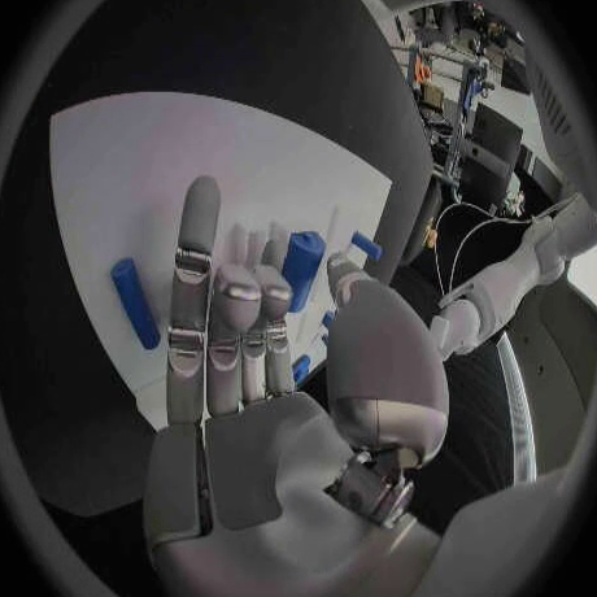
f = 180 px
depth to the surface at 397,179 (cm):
27.2
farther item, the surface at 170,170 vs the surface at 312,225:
surface at 312,225
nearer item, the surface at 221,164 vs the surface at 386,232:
surface at 221,164
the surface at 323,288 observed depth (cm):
24.4
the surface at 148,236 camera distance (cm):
7.4
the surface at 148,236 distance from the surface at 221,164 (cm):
5.4
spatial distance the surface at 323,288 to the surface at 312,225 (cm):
9.5
